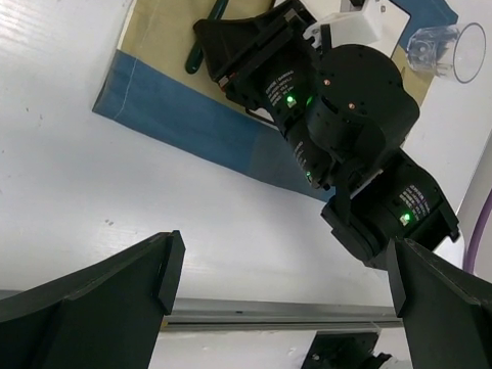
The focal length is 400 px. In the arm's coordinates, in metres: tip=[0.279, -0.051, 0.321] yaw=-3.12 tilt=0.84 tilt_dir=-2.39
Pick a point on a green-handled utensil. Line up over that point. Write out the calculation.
Green-handled utensil: pixel (194, 57)
Spot straight below the gripper: (83, 123)
Error right in the image ≈ 0.112 m
Error up in the image ≈ 0.057 m
Image right, in the arm's axes = (cos(yaw), sin(yaw)) = (cos(-3.12), sin(-3.12)) = (-1.000, -0.022)
Image up, in the arm's axes = (-sin(yaw), cos(yaw)) = (0.022, -1.000)
Move = error right × image right + error up × image up = 0.112 × (-1.000, -0.022) + 0.057 × (0.022, -1.000) = (-0.111, -0.059) m
Target = tip + move = (0.279, -0.051) + (-0.111, -0.059) = (0.168, -0.110) m
Distance to move = √((-0.111)² + (-0.059)²) = 0.126 m
Lined up to begin with (within 0.02 m)? 0.126 ≥ 0.02, so no
